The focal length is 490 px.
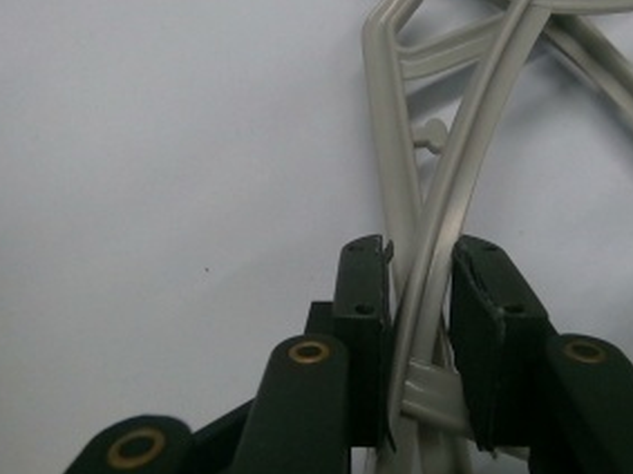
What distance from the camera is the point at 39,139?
17.7 centimetres

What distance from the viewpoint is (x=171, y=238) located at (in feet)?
0.497

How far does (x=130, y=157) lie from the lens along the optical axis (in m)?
0.166

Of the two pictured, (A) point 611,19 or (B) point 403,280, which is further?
(A) point 611,19

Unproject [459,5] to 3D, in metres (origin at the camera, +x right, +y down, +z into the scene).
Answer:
(0.050, -0.080, 0.165)

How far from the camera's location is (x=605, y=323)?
0.116 metres

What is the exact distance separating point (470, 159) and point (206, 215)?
0.281 ft

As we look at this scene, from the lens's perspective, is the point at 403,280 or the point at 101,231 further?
the point at 101,231

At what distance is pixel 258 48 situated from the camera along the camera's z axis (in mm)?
174

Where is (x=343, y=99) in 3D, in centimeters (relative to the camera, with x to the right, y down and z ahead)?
(0.9, -4.5, 15.9)

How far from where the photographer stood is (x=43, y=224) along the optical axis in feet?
0.533

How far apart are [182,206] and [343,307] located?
0.091m

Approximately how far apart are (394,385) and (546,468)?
28 mm

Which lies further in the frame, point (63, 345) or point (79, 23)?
point (79, 23)

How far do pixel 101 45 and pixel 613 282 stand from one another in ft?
0.623

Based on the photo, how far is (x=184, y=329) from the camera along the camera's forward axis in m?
0.139

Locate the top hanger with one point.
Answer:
[441,258]

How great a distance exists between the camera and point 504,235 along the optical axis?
0.131m
